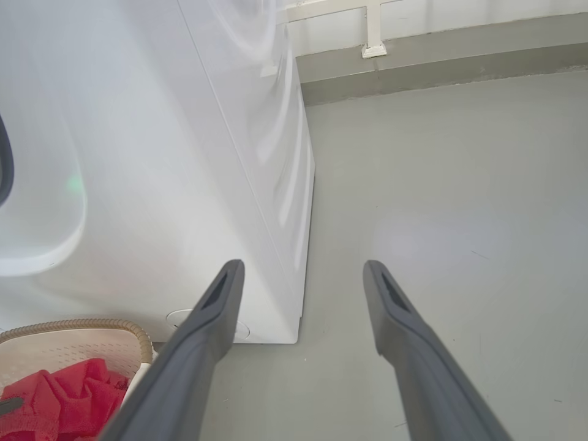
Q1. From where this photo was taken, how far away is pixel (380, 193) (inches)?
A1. approximately 22.7 in

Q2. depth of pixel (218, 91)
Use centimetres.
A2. approximately 20.4 cm

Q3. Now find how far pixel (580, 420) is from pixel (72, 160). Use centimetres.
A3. approximately 50.9 cm

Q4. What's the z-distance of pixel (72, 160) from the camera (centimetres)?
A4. approximately 19.6 cm

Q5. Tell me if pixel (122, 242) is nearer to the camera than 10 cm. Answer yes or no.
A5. no

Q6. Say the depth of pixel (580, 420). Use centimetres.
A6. approximately 28.7 cm

